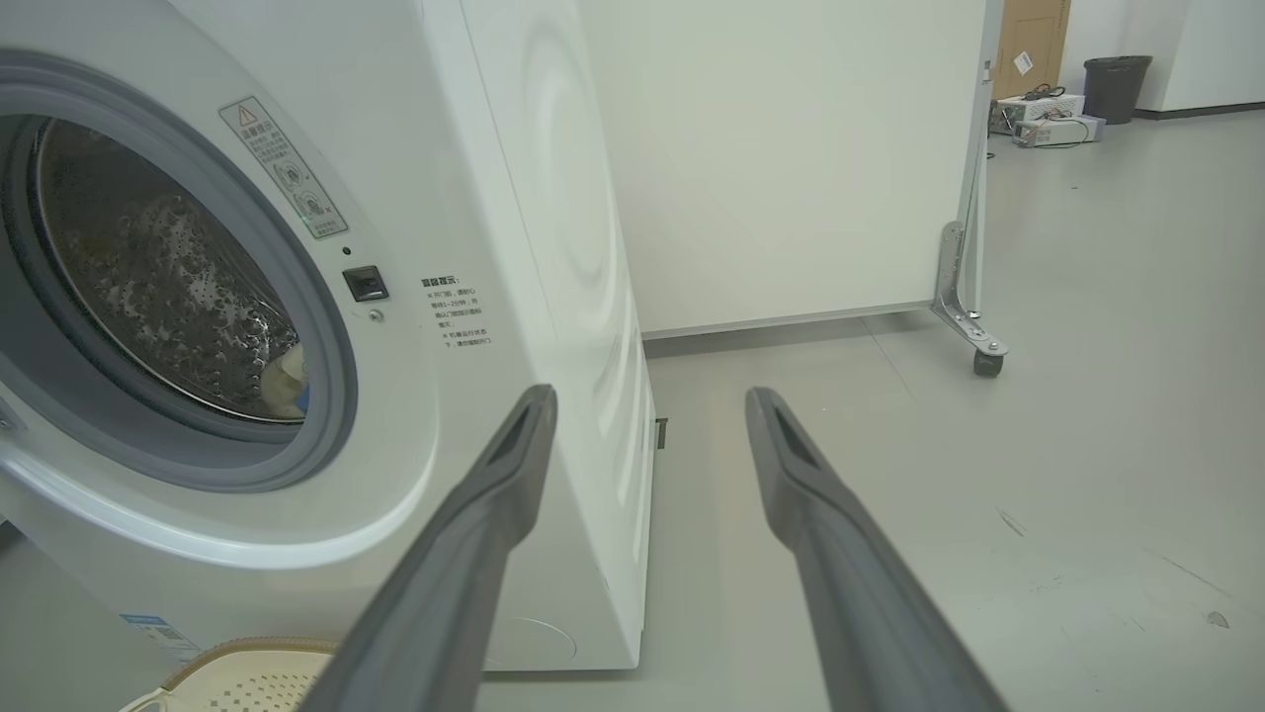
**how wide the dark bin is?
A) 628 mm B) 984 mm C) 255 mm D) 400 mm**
C) 255 mm

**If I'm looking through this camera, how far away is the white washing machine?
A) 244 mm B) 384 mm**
B) 384 mm

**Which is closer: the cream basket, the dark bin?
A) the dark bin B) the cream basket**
B) the cream basket

